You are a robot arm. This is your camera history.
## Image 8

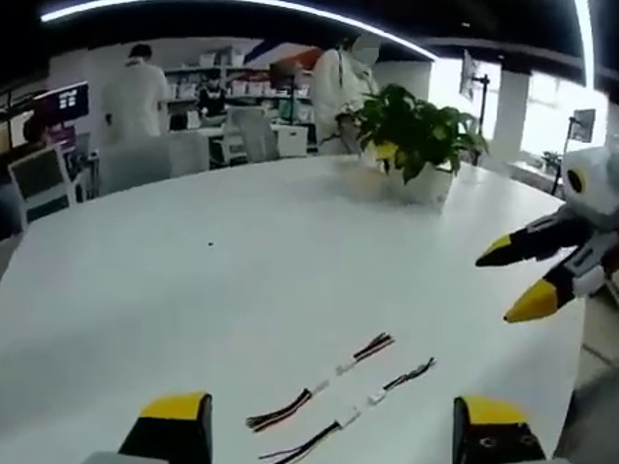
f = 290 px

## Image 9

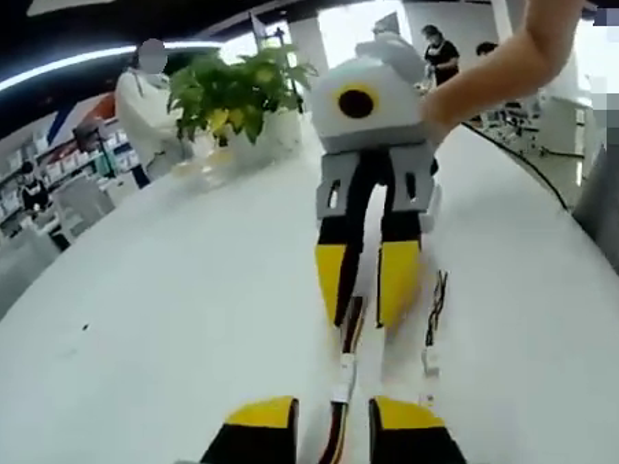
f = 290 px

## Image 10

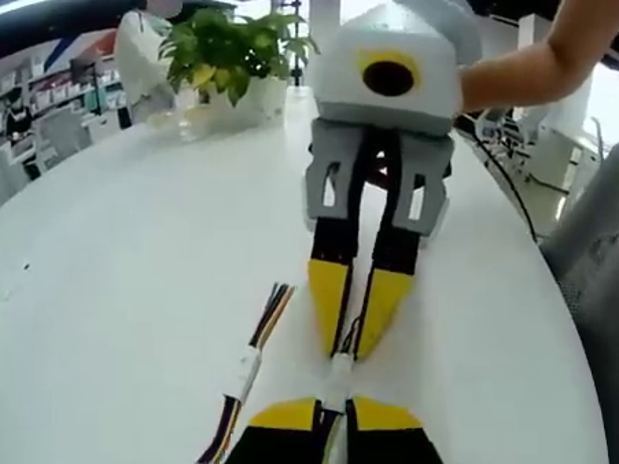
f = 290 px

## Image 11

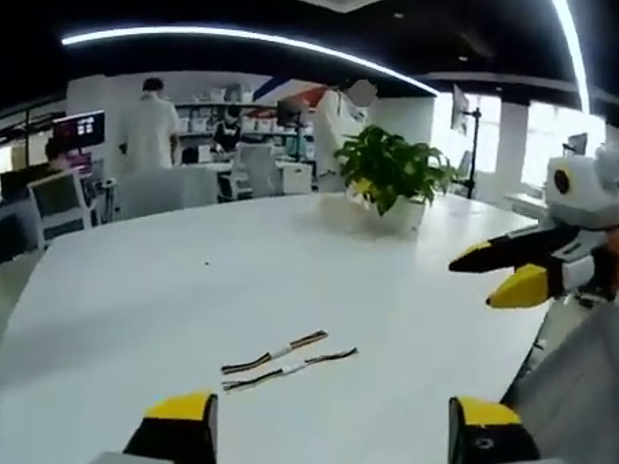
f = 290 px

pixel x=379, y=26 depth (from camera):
3615 mm.
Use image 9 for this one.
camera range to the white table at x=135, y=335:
252 mm.
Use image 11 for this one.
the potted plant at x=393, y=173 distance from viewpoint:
814 mm.
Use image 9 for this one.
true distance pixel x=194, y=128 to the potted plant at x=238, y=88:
182 mm.
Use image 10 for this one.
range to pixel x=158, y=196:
364 mm.
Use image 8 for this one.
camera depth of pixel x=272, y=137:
2634 mm.
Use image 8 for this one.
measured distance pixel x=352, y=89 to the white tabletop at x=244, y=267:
1380 mm.
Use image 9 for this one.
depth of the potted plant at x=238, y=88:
586 mm.
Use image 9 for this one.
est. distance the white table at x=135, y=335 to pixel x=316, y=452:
229 mm.
